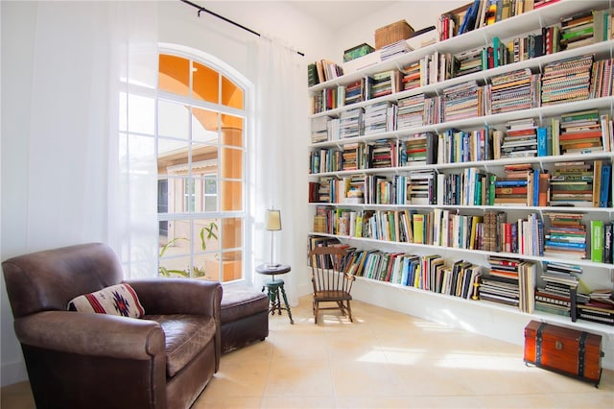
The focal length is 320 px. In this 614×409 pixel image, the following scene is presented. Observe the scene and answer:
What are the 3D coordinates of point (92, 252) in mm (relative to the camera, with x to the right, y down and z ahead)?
(-1453, 328, 2154)

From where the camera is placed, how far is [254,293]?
2.78m

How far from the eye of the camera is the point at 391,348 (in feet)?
8.55

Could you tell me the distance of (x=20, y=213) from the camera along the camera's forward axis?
7.05 feet

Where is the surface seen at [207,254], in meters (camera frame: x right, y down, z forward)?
(-1.03, 0.52, 3.31)

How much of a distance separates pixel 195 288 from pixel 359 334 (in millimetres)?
1553

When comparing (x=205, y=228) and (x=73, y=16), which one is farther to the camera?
(x=205, y=228)

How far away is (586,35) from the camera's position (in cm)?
231

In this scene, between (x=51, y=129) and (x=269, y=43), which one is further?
(x=269, y=43)

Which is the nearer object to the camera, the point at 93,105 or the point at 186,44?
the point at 93,105

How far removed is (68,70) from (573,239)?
3853mm

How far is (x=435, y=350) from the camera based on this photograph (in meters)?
2.58

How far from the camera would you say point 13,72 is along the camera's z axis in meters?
2.11

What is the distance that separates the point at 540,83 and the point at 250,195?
2.83 metres

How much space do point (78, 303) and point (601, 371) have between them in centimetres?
337

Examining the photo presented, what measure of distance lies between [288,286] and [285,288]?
39 mm

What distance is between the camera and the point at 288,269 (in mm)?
3215

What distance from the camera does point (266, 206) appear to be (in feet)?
11.6

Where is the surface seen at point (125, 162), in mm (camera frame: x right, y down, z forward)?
(-1405, -323, 2457)

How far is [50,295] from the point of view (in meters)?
1.75

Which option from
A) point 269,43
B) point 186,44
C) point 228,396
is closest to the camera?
point 228,396

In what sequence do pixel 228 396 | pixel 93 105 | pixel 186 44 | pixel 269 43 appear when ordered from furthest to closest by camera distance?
pixel 269 43 → pixel 186 44 → pixel 93 105 → pixel 228 396

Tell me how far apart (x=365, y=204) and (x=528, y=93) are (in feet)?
5.76
